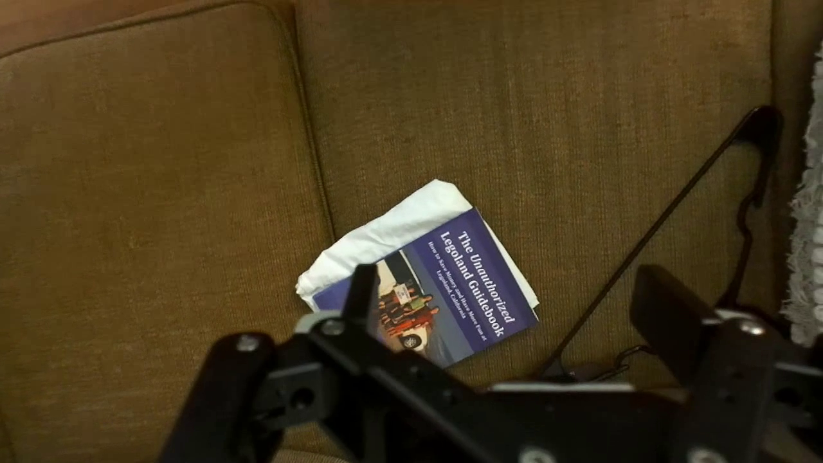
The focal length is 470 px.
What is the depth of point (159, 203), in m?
0.62
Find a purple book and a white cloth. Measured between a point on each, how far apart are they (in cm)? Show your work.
Purple book: at (452, 303), depth ≈ 56.3 cm
White cloth: at (435, 203), depth ≈ 54.8 cm
Offset in the image plane ≈ 12.0 cm
Depth offset = 56.3 − 54.8 = 1.5 cm
Distance = √(offset in the image plane² + depth offset²) = √(12.0² + 1.5²) = 12.1 cm
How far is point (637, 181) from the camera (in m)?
0.54
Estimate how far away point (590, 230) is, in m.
0.55
